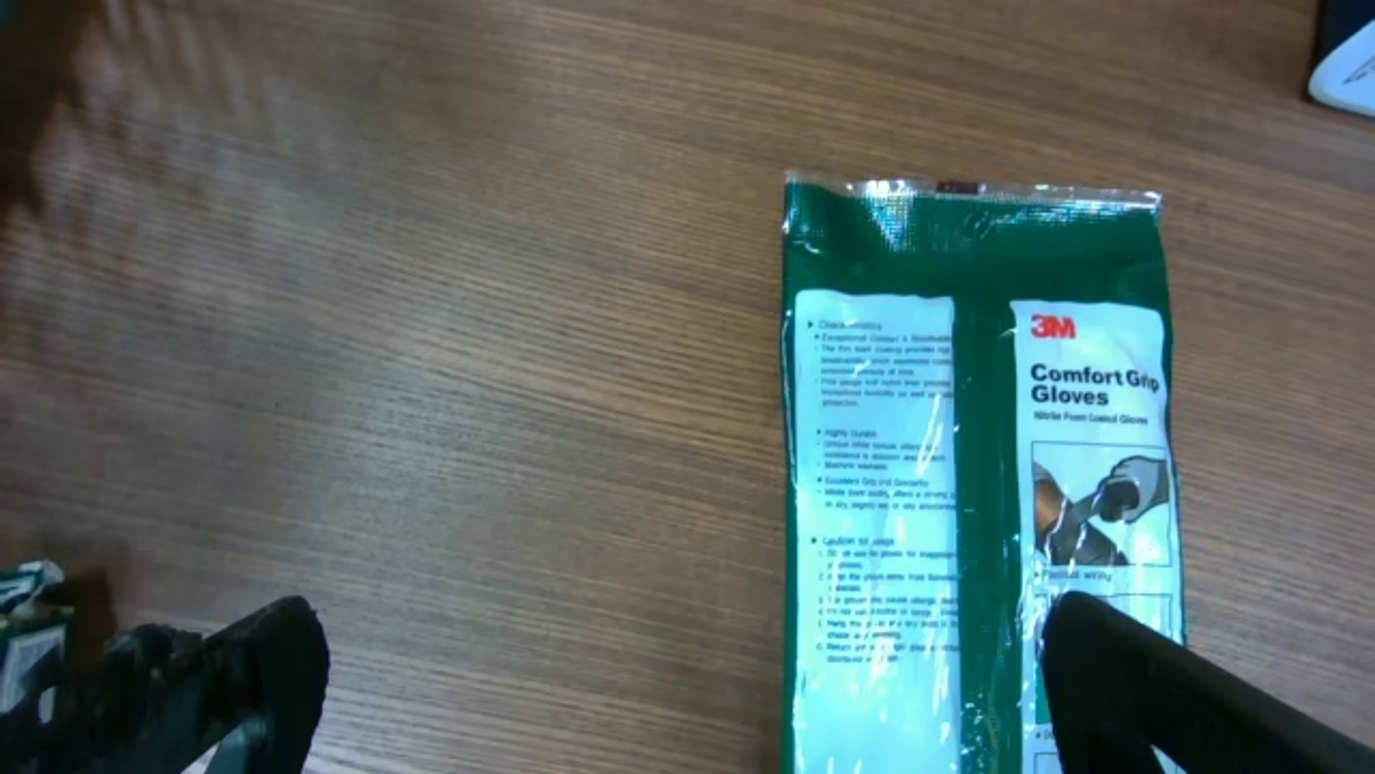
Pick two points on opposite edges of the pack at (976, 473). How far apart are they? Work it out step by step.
Actual span ≈ 12.8 cm
Edge pixels: (790, 474), (1174, 472)
Span in pixels = √((1174 − 790)² + (474 − 472)²) = 384 px
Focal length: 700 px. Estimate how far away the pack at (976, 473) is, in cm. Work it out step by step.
Depth = focal length × actual span / span in pixels = 700 × 12.8 / 384 = 23.3 cm
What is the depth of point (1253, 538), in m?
0.238
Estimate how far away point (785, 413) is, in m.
0.232
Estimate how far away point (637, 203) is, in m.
0.242
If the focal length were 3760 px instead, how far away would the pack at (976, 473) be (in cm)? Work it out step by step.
Depth = focal length × actual span / span in pixels = 3760 × 12.8 / 384 = 125.3 cm
